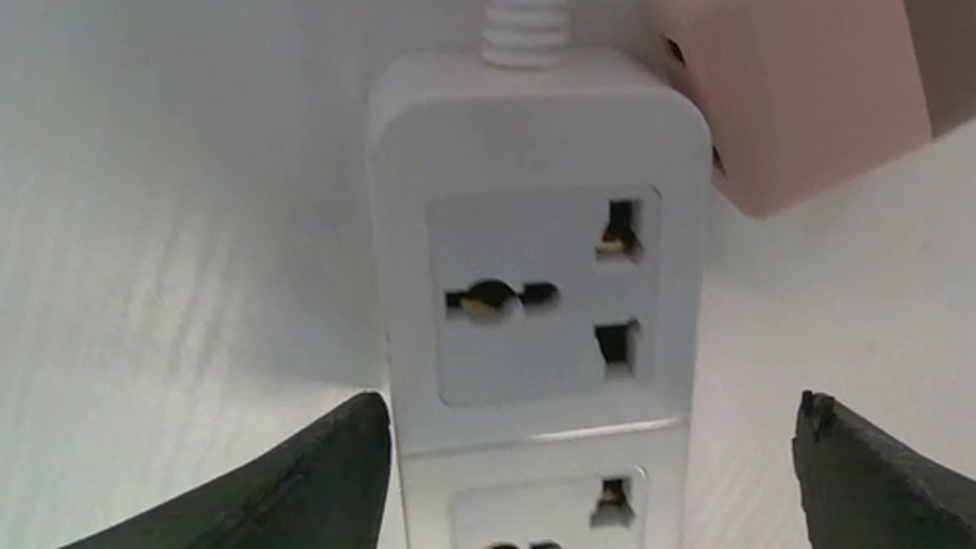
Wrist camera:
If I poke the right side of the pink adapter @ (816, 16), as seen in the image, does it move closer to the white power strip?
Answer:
yes
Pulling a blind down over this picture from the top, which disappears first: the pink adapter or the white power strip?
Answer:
the pink adapter
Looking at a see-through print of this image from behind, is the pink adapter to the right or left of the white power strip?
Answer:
left
